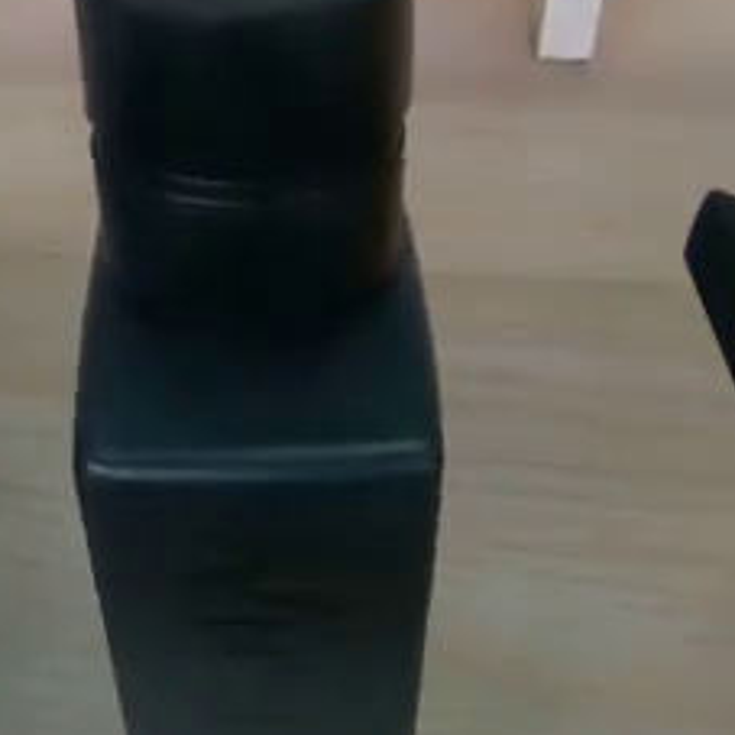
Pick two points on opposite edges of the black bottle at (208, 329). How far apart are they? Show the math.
True span ≈ 3.4 cm
Endpoints: (81, 330), (424, 328)
Span in pixels = √((424 − 81)² + (330 − 328)²) = 343 px
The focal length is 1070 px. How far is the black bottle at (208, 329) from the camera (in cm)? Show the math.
Distance from the camera = focal length × true span / span in pixels = 1070 × 3.4 / 343 = 10.6 cm
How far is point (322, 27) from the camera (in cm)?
8.8
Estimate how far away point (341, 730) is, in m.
0.121
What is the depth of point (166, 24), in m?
0.088
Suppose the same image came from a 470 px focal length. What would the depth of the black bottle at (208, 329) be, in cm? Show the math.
Distance from the camera = focal length × true span / span in pixels = 470 × 3.4 / 343 = 4.7 cm
